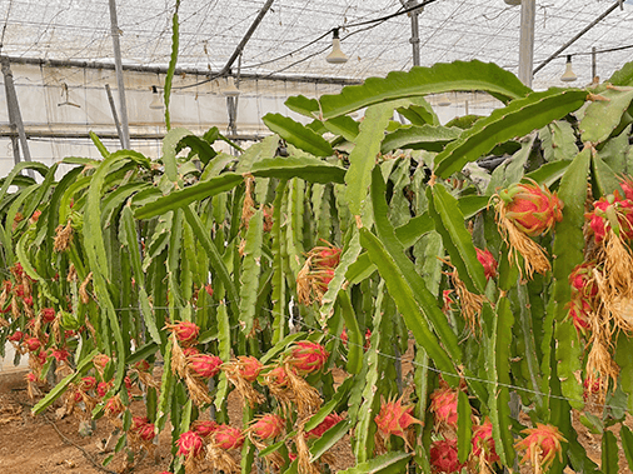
Input: Determine whether the red dragon fruit at (x=531, y=208) is narrower than 45 millimetres.
Output: nope
Input: The red dragon fruit at (x=531, y=208) is how far from the camera?
Output: 1113 millimetres
